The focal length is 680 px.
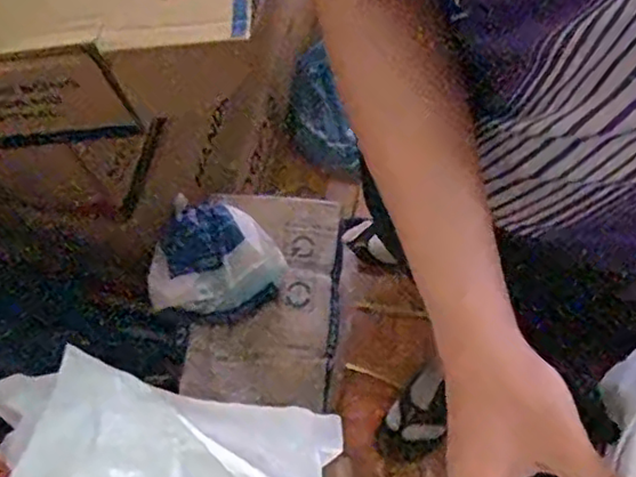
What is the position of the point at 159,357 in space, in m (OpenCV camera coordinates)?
(-0.240, 0.181, 1.027)

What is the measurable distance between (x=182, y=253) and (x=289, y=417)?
433 mm

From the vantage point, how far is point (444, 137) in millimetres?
384

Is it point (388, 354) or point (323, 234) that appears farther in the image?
point (388, 354)

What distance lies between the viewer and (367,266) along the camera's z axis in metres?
1.34

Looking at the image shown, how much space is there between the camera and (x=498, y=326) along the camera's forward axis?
356 mm

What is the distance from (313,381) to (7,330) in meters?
0.48

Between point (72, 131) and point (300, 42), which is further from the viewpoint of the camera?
point (300, 42)

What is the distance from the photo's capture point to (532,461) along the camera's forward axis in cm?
32.8

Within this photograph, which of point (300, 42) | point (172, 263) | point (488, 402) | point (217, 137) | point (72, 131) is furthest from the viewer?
point (300, 42)

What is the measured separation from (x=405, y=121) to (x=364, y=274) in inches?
37.41

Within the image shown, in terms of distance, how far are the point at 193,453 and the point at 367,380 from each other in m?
0.67

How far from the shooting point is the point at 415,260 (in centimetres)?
38.4

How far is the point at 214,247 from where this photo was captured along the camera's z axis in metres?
1.06

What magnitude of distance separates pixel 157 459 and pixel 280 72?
3.045 ft

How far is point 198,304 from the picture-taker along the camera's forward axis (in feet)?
3.40

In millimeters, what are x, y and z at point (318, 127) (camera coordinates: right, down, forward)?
(0, -251, 1530)

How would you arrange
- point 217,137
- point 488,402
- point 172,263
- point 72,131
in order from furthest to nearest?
1. point 217,137
2. point 172,263
3. point 72,131
4. point 488,402

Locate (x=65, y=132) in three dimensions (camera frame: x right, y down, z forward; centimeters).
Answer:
(-27.1, -11.4, 72.7)

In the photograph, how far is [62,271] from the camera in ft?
3.45

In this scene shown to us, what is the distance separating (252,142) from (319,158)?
8.59 inches

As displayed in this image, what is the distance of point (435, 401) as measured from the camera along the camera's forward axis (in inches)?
51.85
